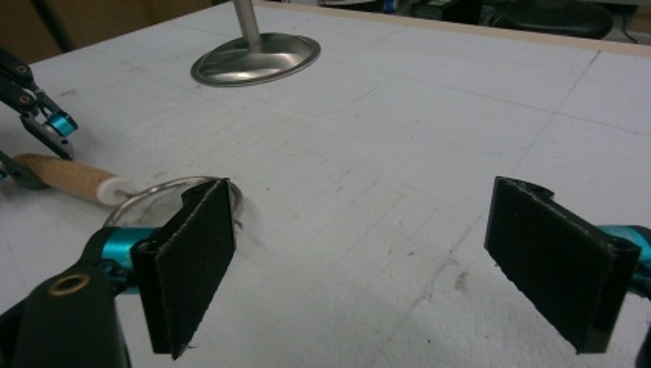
Q1. Is the strainer at pixel [142, 201] nearer to the point the photo was taken from than pixel [306, 19]?
A1. yes

Q2. is pixel [596, 164] more distant from the lens than pixel [59, 193]
A2. no

Q3. Is the gap between the camera and pixel [102, 181] smaller than 0.3 m?
A3. yes

